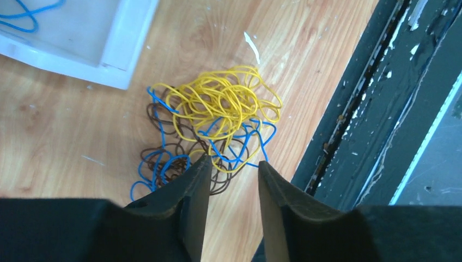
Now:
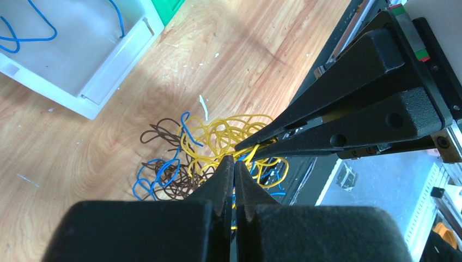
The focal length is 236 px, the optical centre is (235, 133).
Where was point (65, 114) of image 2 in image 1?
[103, 89]
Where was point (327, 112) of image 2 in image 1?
moved
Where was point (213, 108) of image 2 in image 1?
[265, 45]
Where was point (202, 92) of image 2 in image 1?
[247, 28]
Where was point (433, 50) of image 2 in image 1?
out of view
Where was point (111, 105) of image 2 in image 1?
[146, 68]
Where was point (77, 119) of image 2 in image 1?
[116, 92]
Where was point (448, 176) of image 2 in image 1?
out of view
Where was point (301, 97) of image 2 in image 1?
moved
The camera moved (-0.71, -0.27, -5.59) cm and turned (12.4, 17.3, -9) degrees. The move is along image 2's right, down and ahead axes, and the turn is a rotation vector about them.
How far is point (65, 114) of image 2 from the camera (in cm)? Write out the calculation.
Same point in image 1: (103, 89)
Lens distortion: small
Without the rotation = (103, 89) rotated by (-12.4, -17.3, 9) degrees = (0, 105)
Shift in x = 0 - 65 = -65 px
Pixels from centre = 0 - 235 = -235 px
Depth = (focal length * move right - pixels from centre * move ahead) / shift = (236 * (-0.71) - (-235) * (-5.59)) / (-65) = (-167.56 - 1313.65) / (-65) = -1481.21 / (-65) = 22.8 cm
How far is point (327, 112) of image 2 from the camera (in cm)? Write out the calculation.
Same point in image 1: it moved, so can't triangulate
Estimated depth ≈ 14.5 cm
